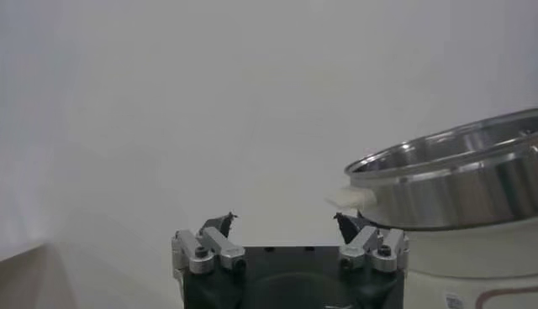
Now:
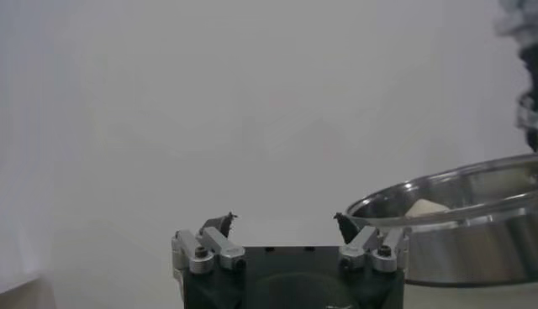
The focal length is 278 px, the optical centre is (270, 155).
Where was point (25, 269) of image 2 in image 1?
[32, 237]
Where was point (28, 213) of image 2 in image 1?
[29, 183]
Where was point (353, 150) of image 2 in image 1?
[350, 113]
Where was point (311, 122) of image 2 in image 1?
[308, 85]
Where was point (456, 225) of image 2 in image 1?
[449, 172]
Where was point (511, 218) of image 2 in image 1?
[501, 163]
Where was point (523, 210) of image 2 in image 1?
[512, 155]
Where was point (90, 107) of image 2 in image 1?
[83, 74]
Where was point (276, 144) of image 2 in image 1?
[274, 109]
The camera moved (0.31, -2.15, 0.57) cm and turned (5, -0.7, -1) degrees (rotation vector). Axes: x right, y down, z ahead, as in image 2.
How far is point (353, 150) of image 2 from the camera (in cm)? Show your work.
In image 1: (350, 113)
Lens distortion: small
Without the rotation = (350, 113) rotated by (-5, 0.7, 1) degrees = (353, 139)
Parallax in y = 139 - 150 = -11 px
Pixels from centre = 139 - 155 = -16 px
Depth = (focal length × move down - pixels from centre × move ahead) / parallax = (278 × (-2.15) - (-16) × 0.57) / (-11) = (-597.7 - (-9.12)) / (-11) = -588.58 / (-11) = 53.5 cm
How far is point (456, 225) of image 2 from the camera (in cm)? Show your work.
In image 1: (449, 172)
Lens distortion: small
Without the rotation = (449, 172) rotated by (-5, 0.7, 1) degrees = (455, 200)
Parallax in y = 200 - 225 = -25 px
Pixels from centre = 200 - 155 = 45 px
Depth = (focal length × move down - pixels from centre × move ahead) / parallax = (278 × (-2.15) - 45 × 0.57) / (-25) = (-597.7 - 25.65) / (-25) = -623.35 / (-25) = 24.9 cm
